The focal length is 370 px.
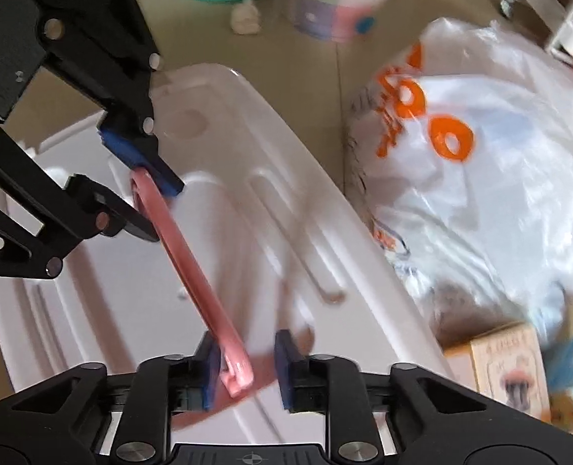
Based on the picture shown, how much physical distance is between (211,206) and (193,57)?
0.363 m

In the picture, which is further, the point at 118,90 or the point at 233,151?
the point at 233,151

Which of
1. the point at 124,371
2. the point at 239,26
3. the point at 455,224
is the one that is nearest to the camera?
the point at 124,371

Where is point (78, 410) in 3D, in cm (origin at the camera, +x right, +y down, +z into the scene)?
(-4.2, 3.6, 6.2)

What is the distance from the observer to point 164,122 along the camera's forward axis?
0.207 m

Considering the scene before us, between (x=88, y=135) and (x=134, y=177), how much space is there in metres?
0.076

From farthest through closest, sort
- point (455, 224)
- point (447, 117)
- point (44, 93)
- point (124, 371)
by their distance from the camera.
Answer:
point (44, 93), point (455, 224), point (447, 117), point (124, 371)

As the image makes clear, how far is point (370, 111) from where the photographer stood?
0.374 m

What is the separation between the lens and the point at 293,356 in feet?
0.353

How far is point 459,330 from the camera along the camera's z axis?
1.014 ft

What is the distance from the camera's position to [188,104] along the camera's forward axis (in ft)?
0.704

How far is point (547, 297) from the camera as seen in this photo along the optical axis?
28.9cm

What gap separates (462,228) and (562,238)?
8.6cm

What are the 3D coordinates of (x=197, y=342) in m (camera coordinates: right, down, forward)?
(-0.040, 0.050, 0.162)

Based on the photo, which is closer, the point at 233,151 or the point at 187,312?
the point at 187,312

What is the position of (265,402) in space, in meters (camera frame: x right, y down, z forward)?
(-0.008, 0.073, 0.151)

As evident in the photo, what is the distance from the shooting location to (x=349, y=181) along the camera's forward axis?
40.5 centimetres

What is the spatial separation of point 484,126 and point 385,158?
3.66 inches

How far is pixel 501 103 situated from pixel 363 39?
37.6 cm

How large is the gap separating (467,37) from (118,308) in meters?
0.370

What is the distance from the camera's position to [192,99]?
216 millimetres

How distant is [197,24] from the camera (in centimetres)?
49.7
